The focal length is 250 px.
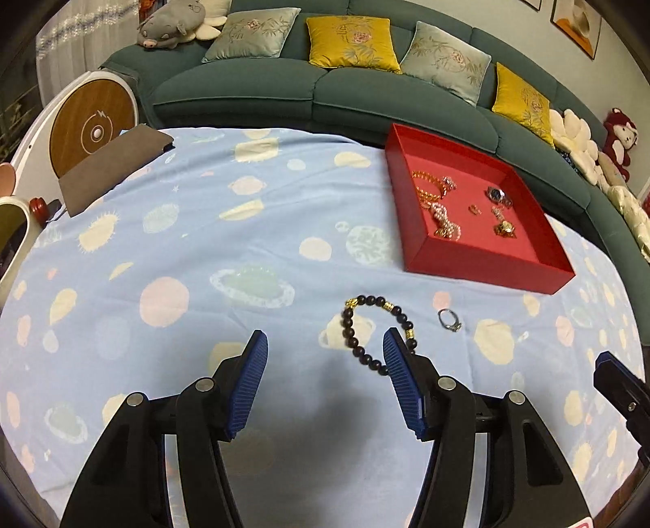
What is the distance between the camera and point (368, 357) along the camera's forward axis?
172 millimetres

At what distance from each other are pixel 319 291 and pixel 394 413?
11.1cm

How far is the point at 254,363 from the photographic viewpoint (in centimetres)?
9.6

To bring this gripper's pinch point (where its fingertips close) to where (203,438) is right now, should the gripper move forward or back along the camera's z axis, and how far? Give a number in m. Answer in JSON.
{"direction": "back", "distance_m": 0.080}

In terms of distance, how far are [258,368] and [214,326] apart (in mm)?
90

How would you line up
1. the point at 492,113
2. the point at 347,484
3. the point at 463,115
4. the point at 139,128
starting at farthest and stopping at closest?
the point at 492,113, the point at 463,115, the point at 139,128, the point at 347,484

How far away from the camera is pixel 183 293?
18.4 cm

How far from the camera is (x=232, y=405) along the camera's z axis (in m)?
0.07

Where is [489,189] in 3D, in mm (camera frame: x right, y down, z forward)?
(263, -135, 328)

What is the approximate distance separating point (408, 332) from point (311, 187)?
18.6 centimetres

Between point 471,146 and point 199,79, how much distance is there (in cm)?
106.5

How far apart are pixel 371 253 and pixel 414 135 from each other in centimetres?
23.2

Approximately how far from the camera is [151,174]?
26.5 centimetres

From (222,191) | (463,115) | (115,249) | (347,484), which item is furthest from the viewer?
(463,115)

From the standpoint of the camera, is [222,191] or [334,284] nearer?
[334,284]

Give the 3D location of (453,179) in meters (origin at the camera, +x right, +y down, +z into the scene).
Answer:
(0.202, -0.148, 0.343)

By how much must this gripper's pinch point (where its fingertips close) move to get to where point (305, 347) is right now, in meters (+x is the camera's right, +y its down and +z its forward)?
(-0.015, 0.019, 0.044)

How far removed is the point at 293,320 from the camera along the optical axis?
0.610ft

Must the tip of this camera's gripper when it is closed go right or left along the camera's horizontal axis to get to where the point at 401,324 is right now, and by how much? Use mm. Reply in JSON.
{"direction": "right", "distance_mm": 61}

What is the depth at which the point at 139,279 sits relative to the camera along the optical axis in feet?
0.60

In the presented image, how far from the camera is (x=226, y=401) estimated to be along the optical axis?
0.227 ft

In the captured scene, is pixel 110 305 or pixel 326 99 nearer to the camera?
pixel 110 305

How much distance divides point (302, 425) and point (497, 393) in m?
0.17

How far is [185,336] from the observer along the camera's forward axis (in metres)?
0.17

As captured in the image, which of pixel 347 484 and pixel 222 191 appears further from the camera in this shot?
pixel 222 191

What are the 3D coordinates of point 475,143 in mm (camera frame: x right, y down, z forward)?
(539, -468, 709)

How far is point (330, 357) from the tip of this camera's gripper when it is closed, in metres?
0.05
